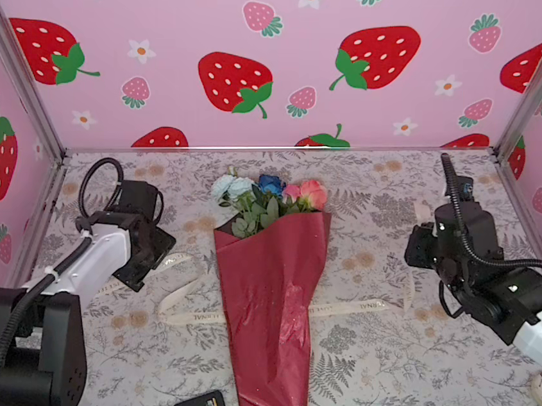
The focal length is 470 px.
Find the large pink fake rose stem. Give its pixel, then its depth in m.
(313, 195), 1.094 m
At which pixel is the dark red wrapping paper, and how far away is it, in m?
(272, 276), 0.928 m
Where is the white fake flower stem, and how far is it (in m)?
(230, 186), 1.089 m
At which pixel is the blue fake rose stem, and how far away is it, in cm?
(272, 184), 108.0 cm
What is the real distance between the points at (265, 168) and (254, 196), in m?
0.158
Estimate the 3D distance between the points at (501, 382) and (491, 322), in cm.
41.8
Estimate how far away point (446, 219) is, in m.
0.582
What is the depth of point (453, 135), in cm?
125.1
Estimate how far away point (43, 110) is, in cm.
116.0
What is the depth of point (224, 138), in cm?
125.3
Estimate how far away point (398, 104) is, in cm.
117.4
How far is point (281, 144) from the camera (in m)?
1.272
